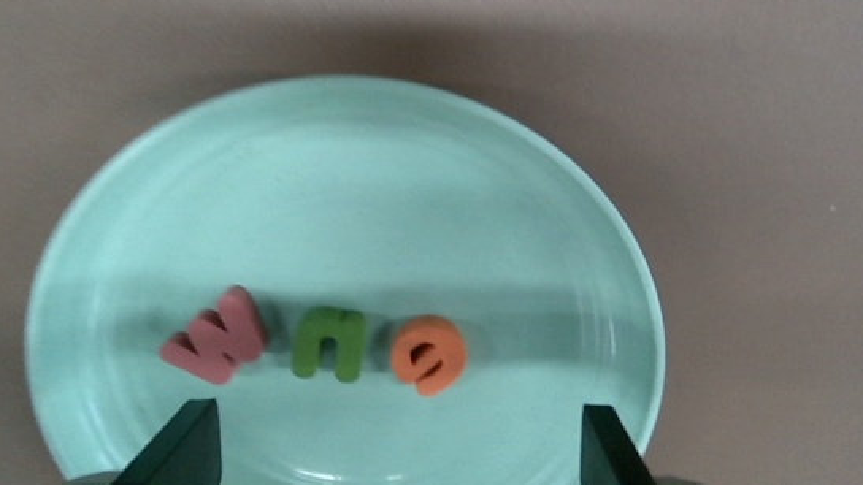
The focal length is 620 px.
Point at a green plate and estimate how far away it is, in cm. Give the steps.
Pixel: (333, 176)
Endpoints: (26, 324), (662, 324)
Size in pixels = 662 − 26 = 636 px
Physical size ≈ 18.9 cm
Distance = focal length × physical size ÷ size in pixels = 620 × 18.9 ÷ 636 = 18.4 cm
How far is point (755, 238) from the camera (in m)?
0.21
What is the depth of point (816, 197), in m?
0.21
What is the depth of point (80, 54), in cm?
18.7
